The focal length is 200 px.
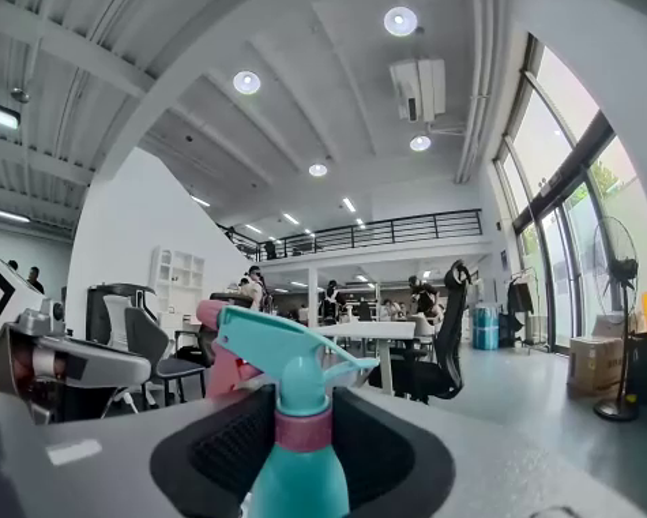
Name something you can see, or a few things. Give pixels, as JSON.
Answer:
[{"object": "spray bottle", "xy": [297, 490]}]

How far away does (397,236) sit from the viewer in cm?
586.1

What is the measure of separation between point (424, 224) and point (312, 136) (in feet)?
13.117

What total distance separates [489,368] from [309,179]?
7083 mm

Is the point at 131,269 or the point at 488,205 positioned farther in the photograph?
the point at 488,205

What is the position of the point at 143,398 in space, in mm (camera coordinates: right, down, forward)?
(-1247, 933, 910)

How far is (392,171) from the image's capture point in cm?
626.8

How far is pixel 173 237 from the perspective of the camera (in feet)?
10.662

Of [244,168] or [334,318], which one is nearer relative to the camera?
[334,318]

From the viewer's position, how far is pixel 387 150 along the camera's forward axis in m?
5.915

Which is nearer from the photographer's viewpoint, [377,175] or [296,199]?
[377,175]

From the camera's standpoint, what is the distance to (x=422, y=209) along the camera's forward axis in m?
5.763

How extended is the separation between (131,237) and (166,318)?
141.3 cm

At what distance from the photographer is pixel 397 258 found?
556.7 cm

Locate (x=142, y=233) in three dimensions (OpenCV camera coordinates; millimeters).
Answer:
(-2932, -520, 2679)

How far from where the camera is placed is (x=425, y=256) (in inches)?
208.55

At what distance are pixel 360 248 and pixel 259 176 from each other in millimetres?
4209

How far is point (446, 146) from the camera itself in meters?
5.224
